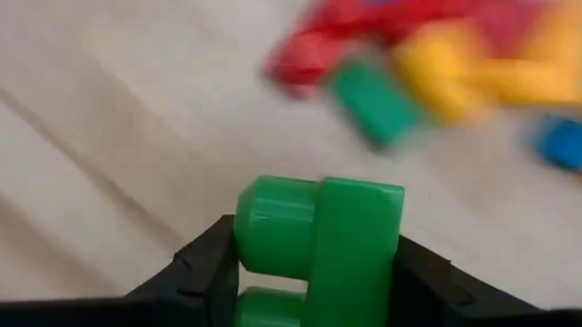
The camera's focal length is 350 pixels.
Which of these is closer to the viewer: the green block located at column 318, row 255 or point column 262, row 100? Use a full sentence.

In the depth comparison of the green block located at column 318, row 255 and point column 262, row 100, the closer one is the green block located at column 318, row 255.

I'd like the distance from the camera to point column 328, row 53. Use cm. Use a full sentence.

Point column 328, row 53 lies at roughly 17.9 centimeters from the camera.

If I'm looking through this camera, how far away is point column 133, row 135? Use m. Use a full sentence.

Looking through the camera, point column 133, row 135 is about 0.194 meters away.

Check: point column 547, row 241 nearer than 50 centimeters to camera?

Yep

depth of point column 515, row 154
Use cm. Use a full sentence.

The distance from the camera to point column 515, row 154 is 24.1 centimeters.

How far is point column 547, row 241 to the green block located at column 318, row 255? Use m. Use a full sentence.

From point column 547, row 241 to the green block located at column 318, row 255 it is 0.247 meters.

